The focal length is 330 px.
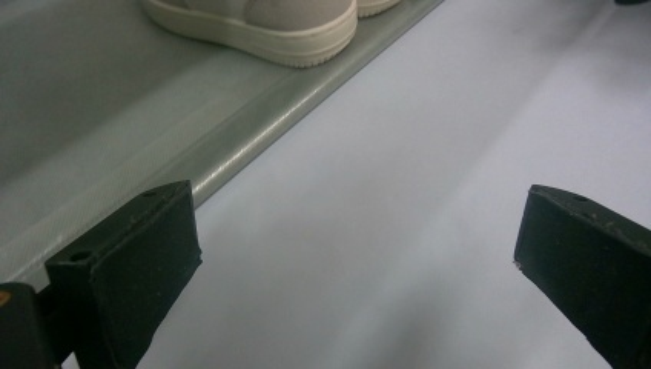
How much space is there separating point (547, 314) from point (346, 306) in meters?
0.074

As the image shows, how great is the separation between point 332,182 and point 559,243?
9.5 centimetres

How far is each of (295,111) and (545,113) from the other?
0.428 feet

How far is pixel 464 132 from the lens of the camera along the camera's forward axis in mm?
168

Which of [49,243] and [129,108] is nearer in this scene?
[49,243]

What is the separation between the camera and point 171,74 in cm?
19.6

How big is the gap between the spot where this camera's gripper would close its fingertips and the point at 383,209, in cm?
3.7

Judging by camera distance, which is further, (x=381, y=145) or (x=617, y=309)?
(x=381, y=145)

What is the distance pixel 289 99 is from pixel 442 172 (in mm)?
88

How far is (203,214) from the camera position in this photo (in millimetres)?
150

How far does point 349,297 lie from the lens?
0.128 metres

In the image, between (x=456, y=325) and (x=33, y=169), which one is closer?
(x=456, y=325)

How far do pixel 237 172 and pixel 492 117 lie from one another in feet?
0.436

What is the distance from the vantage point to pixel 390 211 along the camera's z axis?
14.7cm

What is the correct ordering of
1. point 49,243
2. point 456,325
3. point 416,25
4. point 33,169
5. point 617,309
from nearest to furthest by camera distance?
point 617,309, point 456,325, point 49,243, point 33,169, point 416,25

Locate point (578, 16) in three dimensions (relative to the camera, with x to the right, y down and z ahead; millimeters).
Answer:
(163, -109, 213)

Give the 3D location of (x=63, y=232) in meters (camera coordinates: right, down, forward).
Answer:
(-0.115, 0.021, 0.146)

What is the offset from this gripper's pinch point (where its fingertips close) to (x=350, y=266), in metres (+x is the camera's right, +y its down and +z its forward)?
(0.001, 0.026, 0.021)

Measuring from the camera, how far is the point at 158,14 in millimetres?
212

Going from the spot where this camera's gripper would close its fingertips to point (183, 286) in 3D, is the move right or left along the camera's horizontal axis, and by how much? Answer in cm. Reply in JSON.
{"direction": "left", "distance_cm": 4.6}

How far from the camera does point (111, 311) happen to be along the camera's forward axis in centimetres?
6.0

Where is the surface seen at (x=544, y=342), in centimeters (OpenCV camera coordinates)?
(7.8, 5.6, 11.7)

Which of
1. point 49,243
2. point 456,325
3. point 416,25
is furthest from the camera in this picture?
point 416,25

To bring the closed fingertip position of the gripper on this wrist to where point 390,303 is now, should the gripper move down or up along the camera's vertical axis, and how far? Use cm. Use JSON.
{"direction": "down", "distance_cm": 3.8}

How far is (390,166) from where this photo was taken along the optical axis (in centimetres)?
15.9

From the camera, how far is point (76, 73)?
20.1 centimetres

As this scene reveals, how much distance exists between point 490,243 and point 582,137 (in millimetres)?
80
